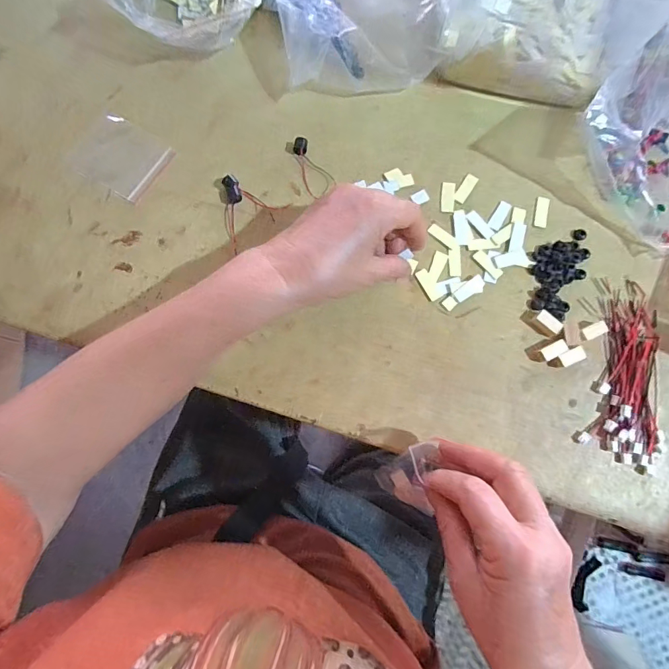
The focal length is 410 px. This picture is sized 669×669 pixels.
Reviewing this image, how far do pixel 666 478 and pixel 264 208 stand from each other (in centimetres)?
38.9

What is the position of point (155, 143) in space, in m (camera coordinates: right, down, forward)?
(-0.160, -0.171, 0.362)

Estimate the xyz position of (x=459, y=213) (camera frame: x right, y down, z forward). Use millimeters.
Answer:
(107, -105, 362)

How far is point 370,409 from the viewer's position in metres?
0.32

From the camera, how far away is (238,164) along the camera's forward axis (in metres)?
0.36

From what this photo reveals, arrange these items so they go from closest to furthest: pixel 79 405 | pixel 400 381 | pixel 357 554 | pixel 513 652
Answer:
pixel 513 652 < pixel 79 405 < pixel 400 381 < pixel 357 554

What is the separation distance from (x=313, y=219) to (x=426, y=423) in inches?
6.98

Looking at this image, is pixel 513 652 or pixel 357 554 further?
pixel 357 554

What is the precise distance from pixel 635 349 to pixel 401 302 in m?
0.19

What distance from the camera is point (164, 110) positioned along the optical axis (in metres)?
0.37

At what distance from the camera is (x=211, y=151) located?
0.36 meters

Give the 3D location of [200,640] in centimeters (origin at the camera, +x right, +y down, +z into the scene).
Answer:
(-8.1, 18.5, 23.7)

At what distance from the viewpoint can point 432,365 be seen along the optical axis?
1.096 ft

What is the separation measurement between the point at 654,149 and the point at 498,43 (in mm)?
170

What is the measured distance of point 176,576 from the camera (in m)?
0.28

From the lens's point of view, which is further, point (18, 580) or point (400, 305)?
point (400, 305)

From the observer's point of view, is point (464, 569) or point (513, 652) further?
point (464, 569)

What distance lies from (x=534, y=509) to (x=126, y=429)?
26.3cm

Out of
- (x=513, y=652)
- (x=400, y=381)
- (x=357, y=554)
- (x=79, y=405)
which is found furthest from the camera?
(x=357, y=554)

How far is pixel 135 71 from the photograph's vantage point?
15.15 inches

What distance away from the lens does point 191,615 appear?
0.25 m

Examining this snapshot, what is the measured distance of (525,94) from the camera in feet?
1.26

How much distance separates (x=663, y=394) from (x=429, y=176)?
0.869ft
